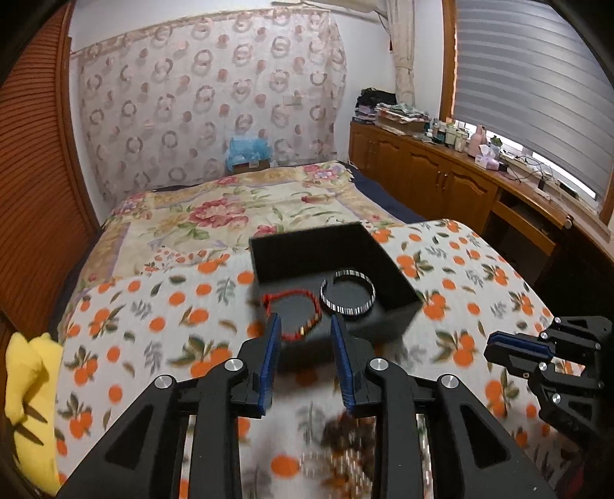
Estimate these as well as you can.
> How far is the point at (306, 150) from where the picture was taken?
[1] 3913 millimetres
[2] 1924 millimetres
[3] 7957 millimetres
[2] 1924 millimetres
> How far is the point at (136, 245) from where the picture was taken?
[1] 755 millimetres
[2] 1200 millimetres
[1] 755 millimetres
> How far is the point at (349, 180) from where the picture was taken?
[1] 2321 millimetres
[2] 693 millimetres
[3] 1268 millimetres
[3] 1268 millimetres
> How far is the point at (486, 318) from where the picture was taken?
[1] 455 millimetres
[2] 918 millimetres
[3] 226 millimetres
[3] 226 millimetres
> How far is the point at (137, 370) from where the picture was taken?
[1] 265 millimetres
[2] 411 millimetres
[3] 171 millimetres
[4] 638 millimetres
[3] 171 millimetres
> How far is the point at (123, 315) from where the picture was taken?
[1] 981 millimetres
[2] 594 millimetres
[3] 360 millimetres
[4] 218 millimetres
[4] 218 millimetres
